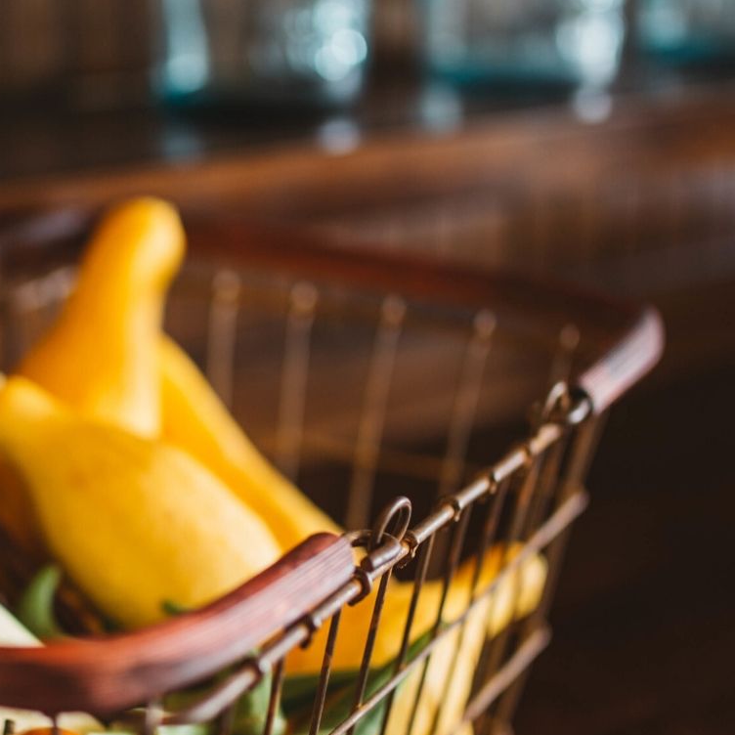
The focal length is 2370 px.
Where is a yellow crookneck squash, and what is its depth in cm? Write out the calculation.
Location: (99, 343)
Endpoints: (8, 527), (166, 204)
Apparent span = sqrt((166 - 8)**2 + (527 - 204)**2) = 360 px
Real span ~ 12.7 cm
Distance from the camera = focal length * real span / apparent span = 2370 * 12.7 / 360 = 83.6 cm
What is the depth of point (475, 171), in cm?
102.5
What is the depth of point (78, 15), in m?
1.110
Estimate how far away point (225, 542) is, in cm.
72.8
